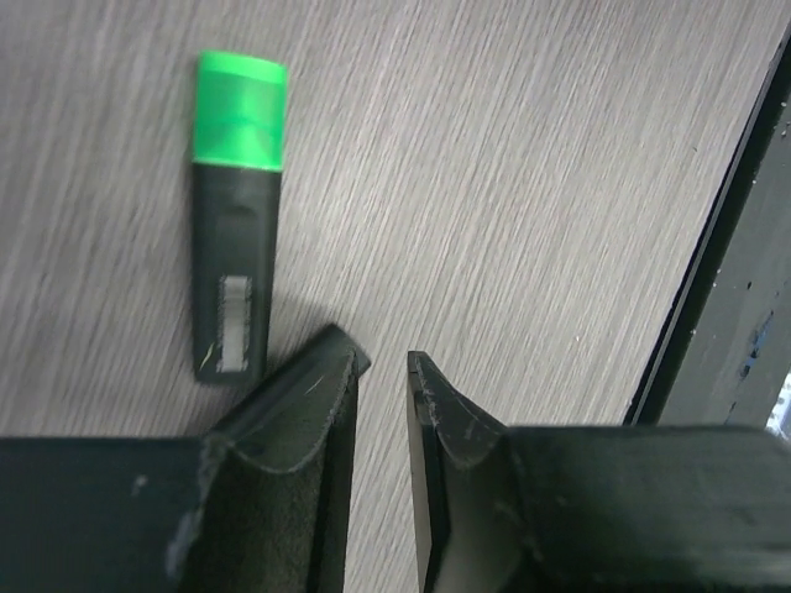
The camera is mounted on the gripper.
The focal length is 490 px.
Question: What would a ruler say the green-tipped marker is, lengthwise in centimetres? Tell me briefly.
Answer: around 10.3 cm

Question: Is the green-tipped marker's width under 4 cm? Write 1 for yes and 0 for no.
Answer: 1

Question: What is the depth value of the green-tipped marker in centimetres? Tell me briefly.
Answer: The depth is 14.2 cm.

